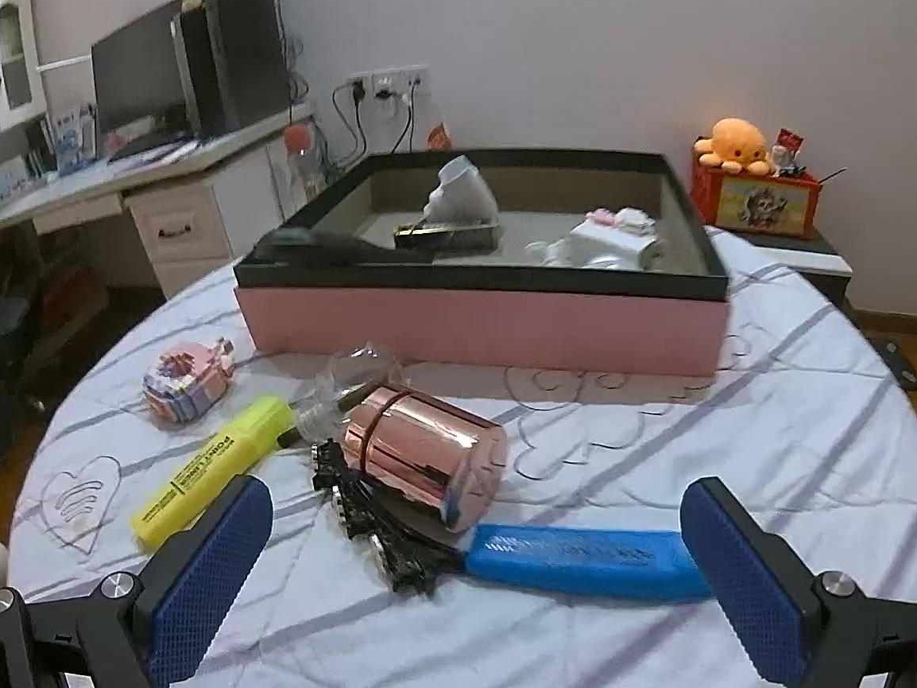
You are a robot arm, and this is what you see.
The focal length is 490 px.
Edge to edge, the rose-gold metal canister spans 0.04 m.
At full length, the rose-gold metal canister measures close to 0.06 m.
